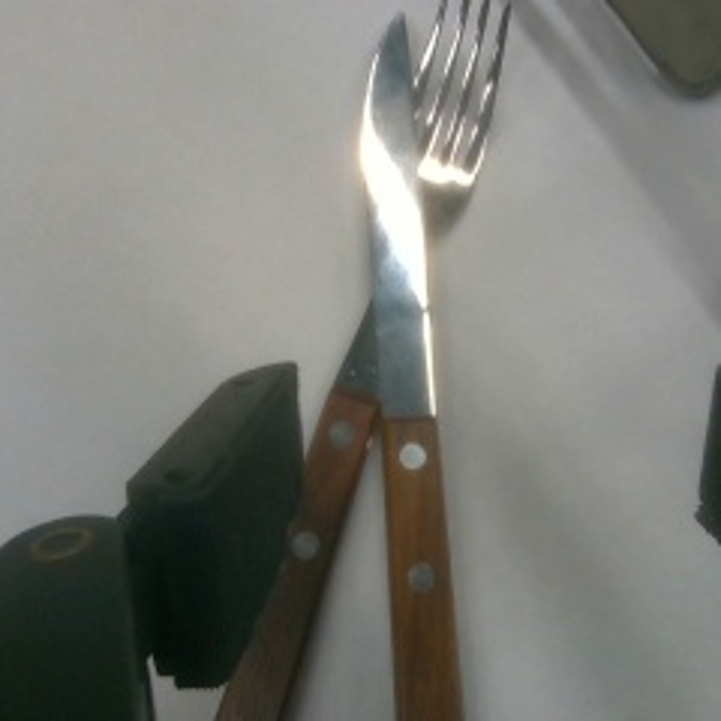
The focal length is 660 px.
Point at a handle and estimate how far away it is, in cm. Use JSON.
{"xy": [425, 626], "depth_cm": 14.9}
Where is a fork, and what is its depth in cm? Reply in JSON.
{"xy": [455, 112], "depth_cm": 17.9}
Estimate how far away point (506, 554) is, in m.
0.163
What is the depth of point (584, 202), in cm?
17.7
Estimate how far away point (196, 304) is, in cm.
17.0
